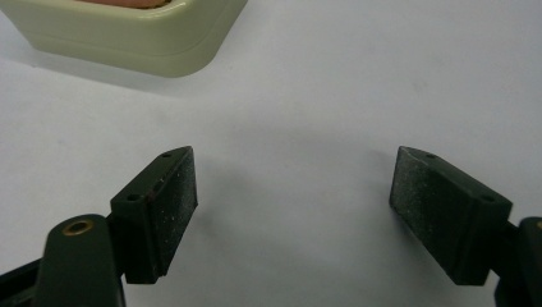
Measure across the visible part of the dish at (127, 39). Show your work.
Actual size: about 11.3 cm
Edge pixels: (26, 39), (224, 39)
Size in pixels = 224 - 26 = 198 px
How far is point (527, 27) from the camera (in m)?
0.143
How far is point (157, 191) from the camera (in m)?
0.066
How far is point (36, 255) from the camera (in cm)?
10.3
